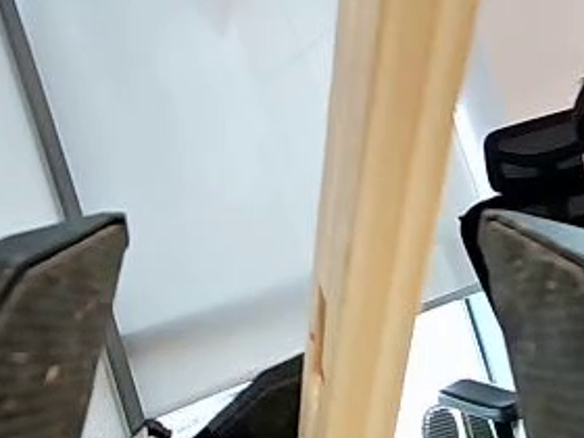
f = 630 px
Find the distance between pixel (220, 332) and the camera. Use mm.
It's 1569 mm away.

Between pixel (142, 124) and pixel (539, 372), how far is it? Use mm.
I'd say 1487 mm.

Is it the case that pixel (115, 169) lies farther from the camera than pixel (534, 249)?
yep

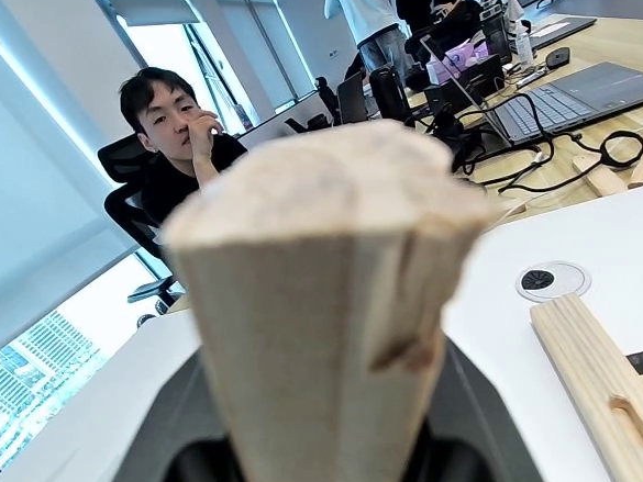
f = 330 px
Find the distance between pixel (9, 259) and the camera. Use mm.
It's 1321 mm away.

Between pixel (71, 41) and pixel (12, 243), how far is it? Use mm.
I'd say 870 mm.

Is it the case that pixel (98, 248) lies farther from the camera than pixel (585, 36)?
yep

